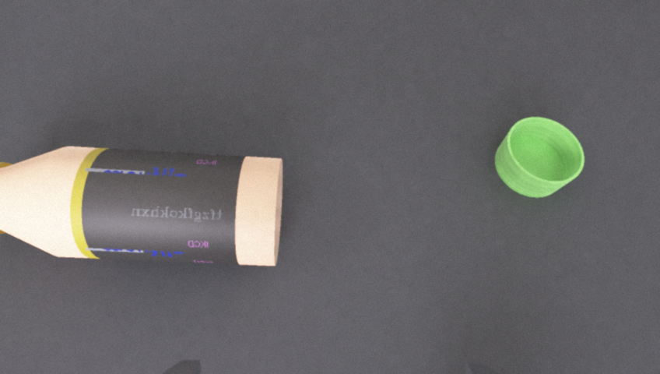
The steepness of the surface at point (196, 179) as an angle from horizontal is 4 deg.
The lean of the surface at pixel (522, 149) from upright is 90 deg.
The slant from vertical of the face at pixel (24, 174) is 67 deg.
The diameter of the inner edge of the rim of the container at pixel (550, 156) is 3.7 cm.
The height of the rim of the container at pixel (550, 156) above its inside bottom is 1.5 cm.
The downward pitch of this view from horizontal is 63 deg.
